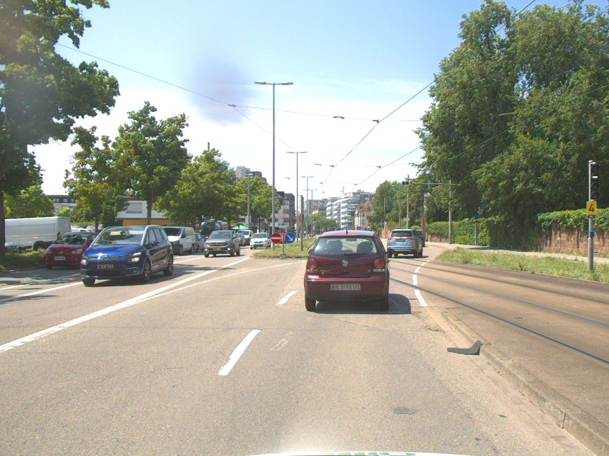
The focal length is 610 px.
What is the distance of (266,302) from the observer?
13.0 metres

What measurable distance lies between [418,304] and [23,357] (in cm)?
748

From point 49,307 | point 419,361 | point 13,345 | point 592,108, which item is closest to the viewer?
point 419,361

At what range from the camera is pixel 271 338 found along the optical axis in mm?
8741

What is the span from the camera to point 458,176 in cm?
4788

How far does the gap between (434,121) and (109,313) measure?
3889 centimetres

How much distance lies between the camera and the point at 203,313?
11425 mm

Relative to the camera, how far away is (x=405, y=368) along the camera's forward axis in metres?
6.81

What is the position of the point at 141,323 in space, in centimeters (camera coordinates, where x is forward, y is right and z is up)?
(1018, -265, -149)

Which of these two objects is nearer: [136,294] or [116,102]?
[136,294]

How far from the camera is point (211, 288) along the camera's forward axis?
637 inches

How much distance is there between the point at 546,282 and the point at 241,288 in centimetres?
871

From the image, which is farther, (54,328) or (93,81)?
(93,81)

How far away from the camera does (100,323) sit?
33.4 ft

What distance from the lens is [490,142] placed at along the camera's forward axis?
147 ft

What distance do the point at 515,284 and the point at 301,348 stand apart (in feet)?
34.8

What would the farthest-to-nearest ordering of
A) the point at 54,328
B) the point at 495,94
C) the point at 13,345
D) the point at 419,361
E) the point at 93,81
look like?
the point at 495,94 > the point at 93,81 > the point at 54,328 > the point at 13,345 > the point at 419,361

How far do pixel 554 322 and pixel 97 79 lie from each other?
2186 centimetres

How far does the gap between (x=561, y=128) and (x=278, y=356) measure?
37.3m

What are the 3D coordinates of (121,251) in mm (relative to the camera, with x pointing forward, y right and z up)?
(18114, -5298, -642)

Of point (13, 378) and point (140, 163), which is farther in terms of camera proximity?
point (140, 163)

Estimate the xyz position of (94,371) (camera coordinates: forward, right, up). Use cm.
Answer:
(675, -226, -147)

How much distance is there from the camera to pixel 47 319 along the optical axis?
10.8 m
